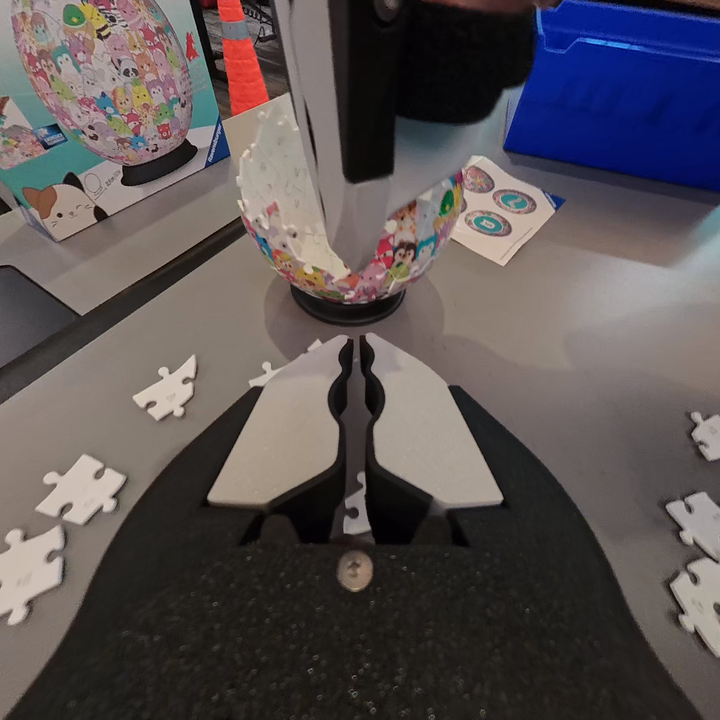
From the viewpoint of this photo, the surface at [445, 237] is 6.6 inches away.
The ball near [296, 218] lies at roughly 5.5 inches from the camera.
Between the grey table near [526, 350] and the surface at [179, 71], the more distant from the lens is the surface at [179, 71].
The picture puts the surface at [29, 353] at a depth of 7.6 inches.
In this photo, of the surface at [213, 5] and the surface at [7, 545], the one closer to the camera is the surface at [7, 545].
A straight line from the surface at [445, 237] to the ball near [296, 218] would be 3.2 inches long.
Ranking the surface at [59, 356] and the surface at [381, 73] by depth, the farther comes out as the surface at [59, 356].
